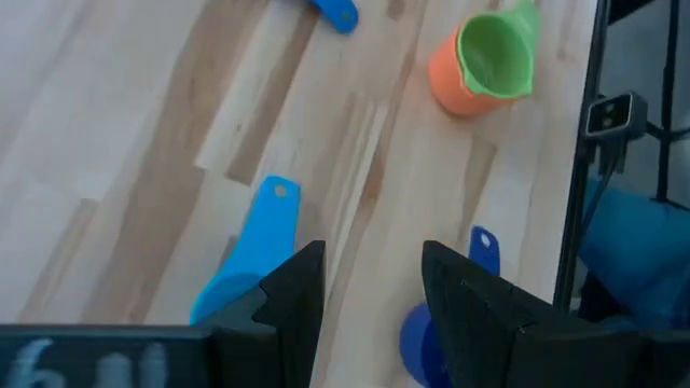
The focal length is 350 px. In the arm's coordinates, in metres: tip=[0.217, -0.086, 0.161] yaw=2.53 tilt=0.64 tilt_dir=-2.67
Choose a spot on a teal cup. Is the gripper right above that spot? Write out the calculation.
Teal cup: at (253, 253)
Where the gripper would land: (287, 265)
Offset right in the picture ≈ -0.028 m
Offset up in the picture ≈ 0.007 m
Picture right, in the arm's axes = (cos(yaw), sin(yaw)) = (cos(2.53), sin(2.53)) = (-0.819, 0.574)
Picture up, in the arm's axes = (-sin(yaw), cos(yaw)) = (-0.574, -0.819)
Move = offset right × picture right + offset up × picture up = -0.028 × (-0.819, 0.574) + 0.007 × (-0.574, -0.819) = (0.019, -0.022) m
Goal = tip + move = (0.217, -0.086) + (0.019, -0.022) = (0.236, -0.108) m
Distance to move = √(0.019² + (-0.022)²) = 0.029 m
Lined up (within 0.02 m)? 0.029 ≥ 0.02, so no
